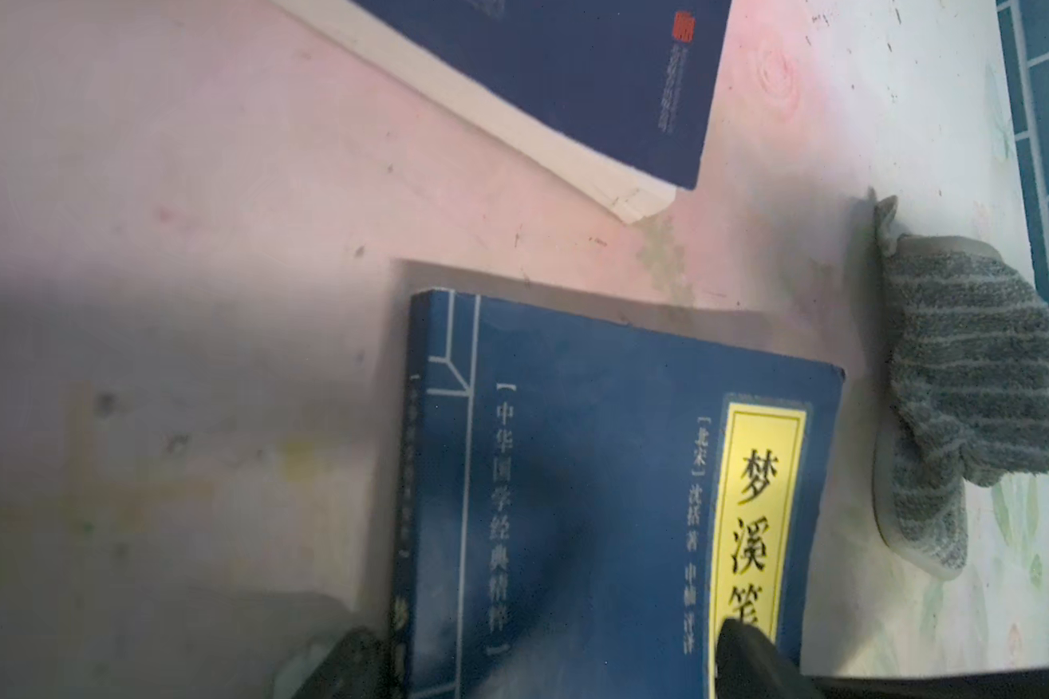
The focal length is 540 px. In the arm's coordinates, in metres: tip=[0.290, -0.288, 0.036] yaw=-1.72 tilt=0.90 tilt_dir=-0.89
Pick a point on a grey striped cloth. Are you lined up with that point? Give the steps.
Grey striped cloth: at (964, 388)
Where the gripper would land, going straight down: (524, 620)
Error right in the image ≈ 0.211 m
Error up in the image ≈ 0.046 m
Image right, in the arm's axes = (cos(yaw), sin(yaw)) = (cos(-1.72), sin(-1.72)) = (-0.149, -0.989)
Image up, in the arm's axes = (-sin(yaw), cos(yaw)) = (0.989, -0.149)
Move = error right · image right + error up · image up = 0.211 · (-0.149, -0.989) + 0.046 · (0.989, -0.149) = (0.014, -0.216) m
Target = tip + move = (0.290, -0.288) + (0.014, -0.216) = (0.304, -0.504) m
Length of the move = √(0.014² + (-0.216)²) = 0.216 m
Lined up (within 0.02 m)? 0.216 ≥ 0.02, so no
